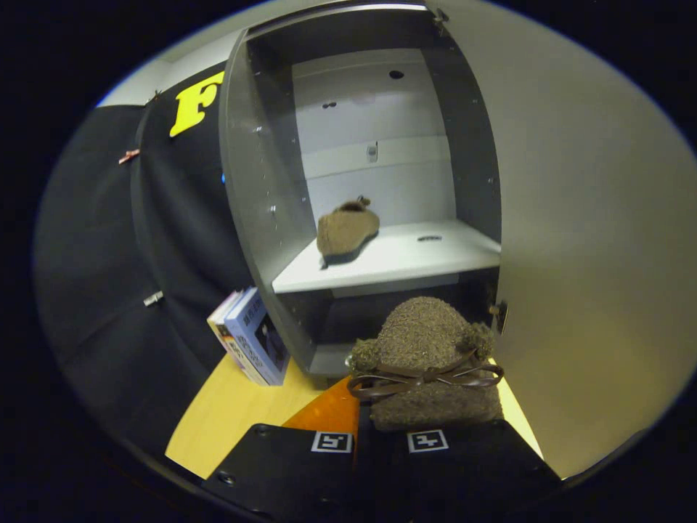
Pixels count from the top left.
[INFO] the shoe cabinet @ x=375, y=173 distance from the pale wooden tabletop @ x=231, y=414: 0.760 m
[INFO] the surface at x=298, y=198 distance from the white shelf @ x=412, y=262: 0.304 m
[INFO] distance camera to the surface at x=445, y=386: 0.088 m
[INFO] the pale wooden tabletop @ x=231, y=414 distance to camera: 0.420 m
[INFO] the surface at x=445, y=386 to the surface at x=352, y=141 straight line: 0.557 m
[INFO] measured depth of the white shelf @ x=412, y=262: 0.317 m
[INFO] the shoe cabinet @ x=375, y=173 camera range: 0.512 m
